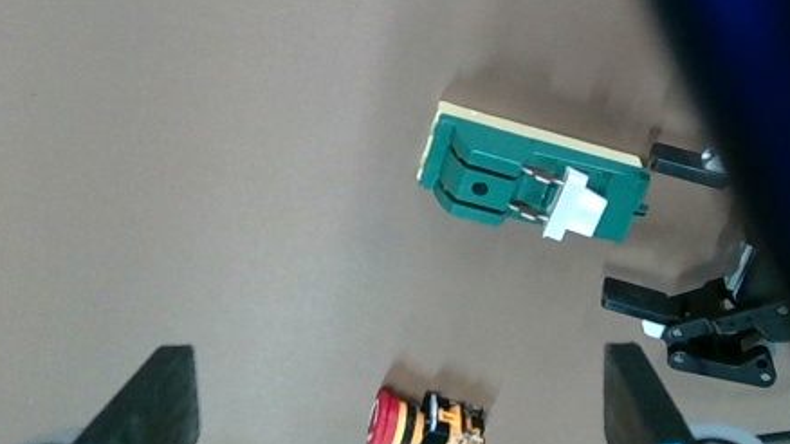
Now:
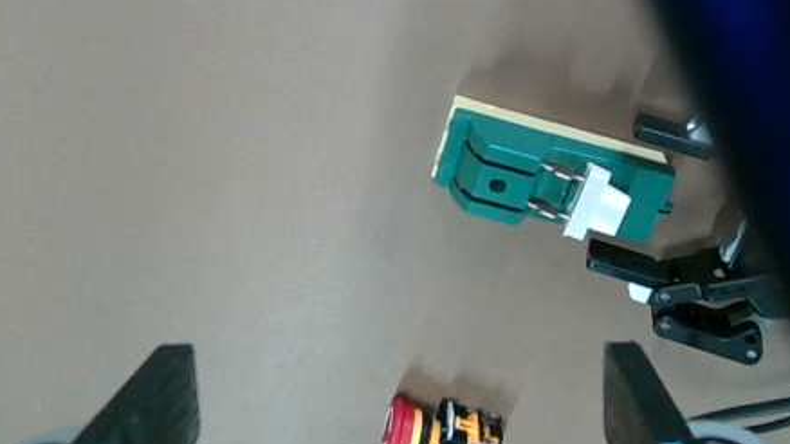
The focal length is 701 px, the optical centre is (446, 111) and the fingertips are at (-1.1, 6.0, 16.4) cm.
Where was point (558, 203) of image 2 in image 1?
[538, 205]
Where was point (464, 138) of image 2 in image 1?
[448, 142]
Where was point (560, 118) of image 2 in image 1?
[540, 123]
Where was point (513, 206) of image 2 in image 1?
[494, 208]
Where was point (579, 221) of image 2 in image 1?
[558, 222]
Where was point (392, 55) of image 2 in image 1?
[379, 61]
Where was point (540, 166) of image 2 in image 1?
[520, 170]
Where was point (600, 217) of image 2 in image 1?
[578, 219]
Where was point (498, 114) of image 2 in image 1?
[481, 120]
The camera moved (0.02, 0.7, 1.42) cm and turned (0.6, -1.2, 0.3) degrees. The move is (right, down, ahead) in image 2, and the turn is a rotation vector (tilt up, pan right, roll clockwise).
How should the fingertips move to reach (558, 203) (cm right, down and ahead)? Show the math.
In image 1: (538, 205)
Lens distortion: small
Without the rotation = (538, 205) rotated by (-0.6, 1.2, -0.3) degrees = (554, 212)
Disparity in y = 212 - 203 = 9 px, too small to triangulate
Depth ≈ 35.7 cm
Right of the camera = (x - centre x) × depth / focal length = (558 - 446) × 35.7 / 701 = 5.7 cm
Down from the camera = (y - centre y) × depth / focal length = (203 - 111) × 35.7 / 701 = 4.7 cm
From the fingertips = (right, down, depth) - fingertips = (5.7, 4.7, 35.7) - (-1.1, 6.0, 16.4) = (6.8, -1.3, 19.3) cm
Would closing now pinch that exact spot? no
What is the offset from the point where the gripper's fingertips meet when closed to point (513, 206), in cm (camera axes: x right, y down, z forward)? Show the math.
In image 1: (494, 208)
Lens distortion: small
Without the rotation = (494, 208) rotated by (-0.6, 1.2, -0.3) degrees = (509, 215)
Disparity in y = 215 - 206 = 9 px, too small to triangulate
Depth ≈ 34.4 cm
Right of the camera = (x - centre x) × depth / focal length = (513 - 446) × 34.4 / 701 = 3.3 cm
Down from the camera = (y - centre y) × depth / focal length = (206 - 111) × 34.4 / 701 = 4.7 cm
From the fingertips = (right, down, depth) - fingertips = (3.3, 4.7, 34.4) - (-1.1, 6.0, 16.4) = (4.4, -1.3, 18.0) cm
Would closing now pinch that exact spot? no
